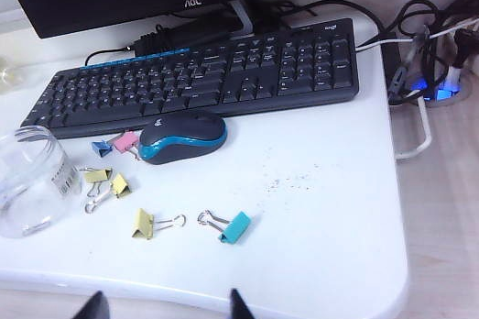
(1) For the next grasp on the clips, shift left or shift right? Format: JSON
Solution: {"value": "left"}
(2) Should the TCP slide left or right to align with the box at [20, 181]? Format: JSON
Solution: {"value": "left"}
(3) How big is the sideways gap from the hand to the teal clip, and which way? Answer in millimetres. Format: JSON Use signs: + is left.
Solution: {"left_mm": -20}
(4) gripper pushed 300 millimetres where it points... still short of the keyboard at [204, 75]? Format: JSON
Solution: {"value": true}
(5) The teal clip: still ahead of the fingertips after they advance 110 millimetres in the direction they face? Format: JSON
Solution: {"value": true}
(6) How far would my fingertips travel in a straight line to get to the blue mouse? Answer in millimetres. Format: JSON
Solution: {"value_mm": 330}
